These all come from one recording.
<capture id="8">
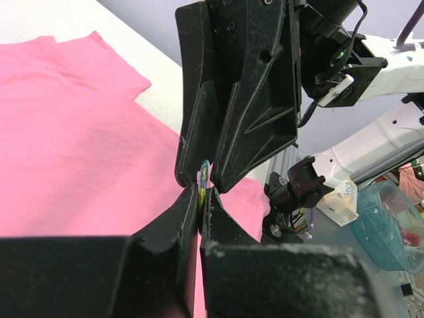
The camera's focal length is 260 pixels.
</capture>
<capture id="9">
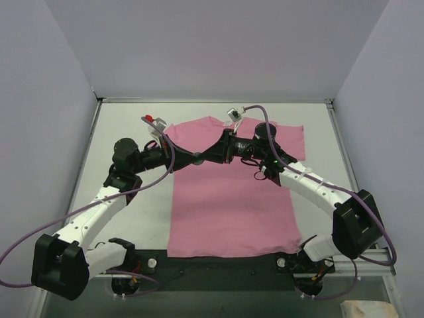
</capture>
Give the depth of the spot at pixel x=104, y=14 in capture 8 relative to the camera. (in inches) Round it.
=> 27 inches.
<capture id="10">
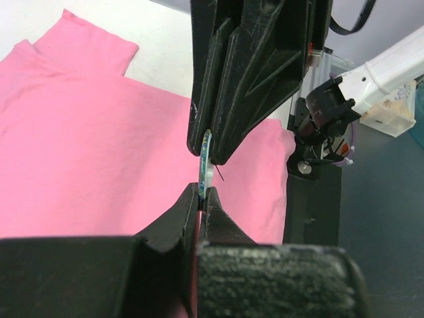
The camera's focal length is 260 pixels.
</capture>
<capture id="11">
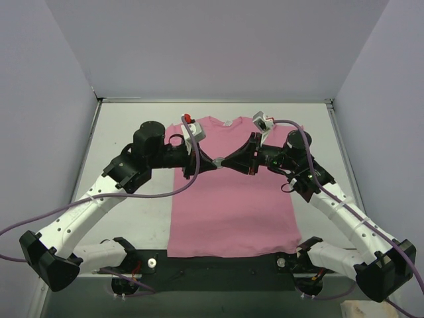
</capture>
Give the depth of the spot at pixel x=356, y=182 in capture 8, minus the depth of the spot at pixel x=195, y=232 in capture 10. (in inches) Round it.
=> 27 inches.
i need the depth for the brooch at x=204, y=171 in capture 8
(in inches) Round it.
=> 6 inches.
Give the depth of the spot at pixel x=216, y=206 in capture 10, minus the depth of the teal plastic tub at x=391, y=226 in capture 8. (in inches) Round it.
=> -30 inches.
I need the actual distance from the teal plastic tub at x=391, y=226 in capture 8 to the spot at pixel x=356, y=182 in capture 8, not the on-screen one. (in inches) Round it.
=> 10 inches.
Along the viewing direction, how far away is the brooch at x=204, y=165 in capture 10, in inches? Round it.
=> 5 inches.
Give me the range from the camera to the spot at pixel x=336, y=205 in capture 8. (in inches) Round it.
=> 27 inches.
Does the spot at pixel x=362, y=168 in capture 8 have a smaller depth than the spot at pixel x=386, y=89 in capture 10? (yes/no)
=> No.
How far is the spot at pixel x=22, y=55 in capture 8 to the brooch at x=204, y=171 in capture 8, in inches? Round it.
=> 20 inches.
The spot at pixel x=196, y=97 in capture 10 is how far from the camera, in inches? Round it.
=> 6 inches.
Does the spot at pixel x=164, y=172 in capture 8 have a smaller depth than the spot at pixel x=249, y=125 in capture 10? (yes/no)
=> No.
